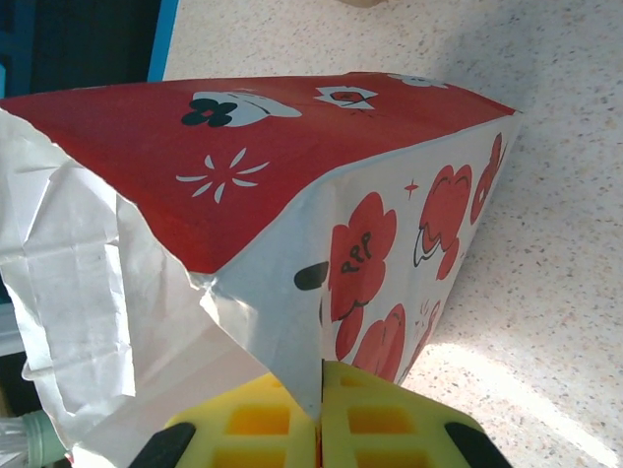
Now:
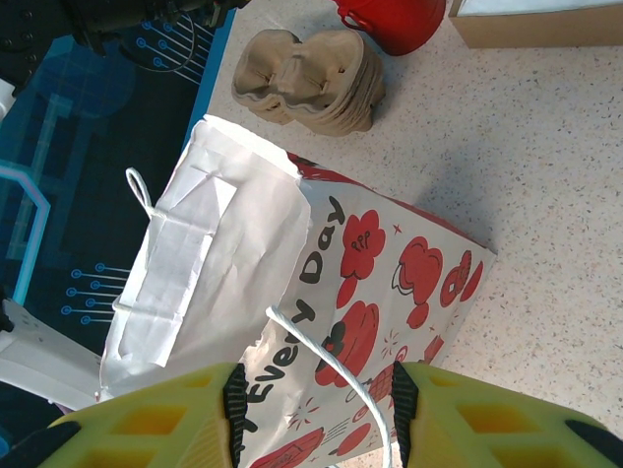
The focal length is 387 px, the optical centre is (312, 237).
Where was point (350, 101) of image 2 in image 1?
out of view
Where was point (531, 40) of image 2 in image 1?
out of view
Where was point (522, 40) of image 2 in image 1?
out of view
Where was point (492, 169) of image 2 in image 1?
[570, 81]
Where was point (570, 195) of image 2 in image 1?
out of view
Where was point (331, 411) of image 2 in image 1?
hidden
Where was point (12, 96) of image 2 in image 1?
moved
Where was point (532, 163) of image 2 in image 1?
out of view
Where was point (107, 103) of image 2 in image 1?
out of view
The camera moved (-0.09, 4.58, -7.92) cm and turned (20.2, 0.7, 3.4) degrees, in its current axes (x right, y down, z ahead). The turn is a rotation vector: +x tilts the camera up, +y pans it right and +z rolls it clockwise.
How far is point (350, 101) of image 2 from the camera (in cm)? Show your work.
Match in image 1: out of view, so can't triangulate
Depth ≈ 41.8 cm
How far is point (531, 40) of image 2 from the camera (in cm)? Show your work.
Match in image 1: out of view, so can't triangulate
Depth ≈ 36.0 cm
